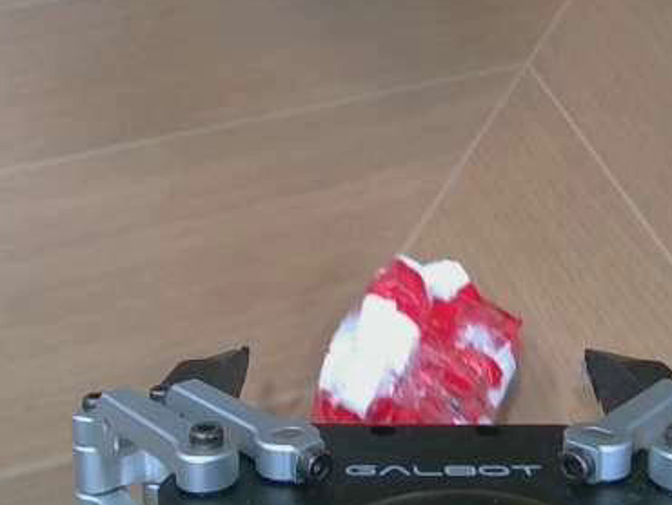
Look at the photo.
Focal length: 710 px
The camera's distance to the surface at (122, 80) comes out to 35 cm.
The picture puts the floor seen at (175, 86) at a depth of 34 cm.
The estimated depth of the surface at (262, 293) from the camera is 26 cm.
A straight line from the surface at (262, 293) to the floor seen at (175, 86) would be 13 cm long.
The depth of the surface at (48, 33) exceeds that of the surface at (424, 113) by 6 cm.
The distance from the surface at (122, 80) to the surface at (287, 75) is 8 cm.
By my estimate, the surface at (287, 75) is 34 cm from the camera.
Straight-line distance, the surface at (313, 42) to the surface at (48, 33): 14 cm.
